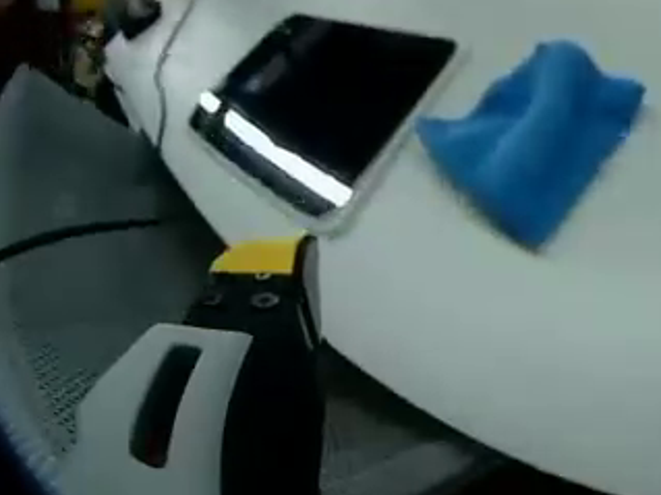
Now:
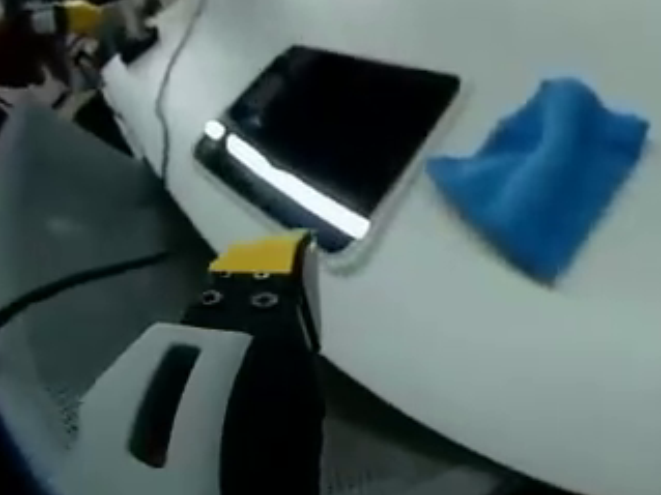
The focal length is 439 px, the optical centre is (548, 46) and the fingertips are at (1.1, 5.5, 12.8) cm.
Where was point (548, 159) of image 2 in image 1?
[539, 122]
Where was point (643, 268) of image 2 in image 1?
[635, 237]
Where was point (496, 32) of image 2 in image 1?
out of view
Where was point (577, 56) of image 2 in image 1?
[574, 25]
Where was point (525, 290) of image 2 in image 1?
[511, 258]
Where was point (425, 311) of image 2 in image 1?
[409, 278]
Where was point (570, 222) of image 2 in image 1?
[561, 187]
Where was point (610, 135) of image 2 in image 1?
[604, 99]
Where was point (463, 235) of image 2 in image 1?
[451, 198]
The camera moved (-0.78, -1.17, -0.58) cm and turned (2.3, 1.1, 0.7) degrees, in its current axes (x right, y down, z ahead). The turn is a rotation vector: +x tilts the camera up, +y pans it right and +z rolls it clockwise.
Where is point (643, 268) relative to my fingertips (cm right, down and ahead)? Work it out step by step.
Match in image 1: (635, 237)
Lens distortion: too large to triangulate
Depth by eye: about 18.5 cm
Right of the camera: about 4.5 cm
Down from the camera: about 10.5 cm
From the fingertips = (right, down, depth) - fingertips = (4.5, 10.5, 18.5) - (1.1, 5.5, 12.8) = (3.4, 5.0, 5.7) cm
Would the fingertips close on that exact spot? no
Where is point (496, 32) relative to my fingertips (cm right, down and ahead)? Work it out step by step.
Match in image 1: out of view, so can't triangulate
Depth by eye: about 36.0 cm
Right of the camera = (x - centre x) * depth / focal length = (496 - 548) * 36.0 / 439 = -4.3 cm
Down from the camera = (y - centre y) * depth / focal length = (32 - 46) * 36.0 / 439 = -1.1 cm
From the fingertips = (right, down, depth) - fingertips = (-4.3, -1.1, 36.0) - (1.1, 5.5, 12.8) = (-5.4, -6.6, 23.2) cm
Would the fingertips close on that exact spot? no
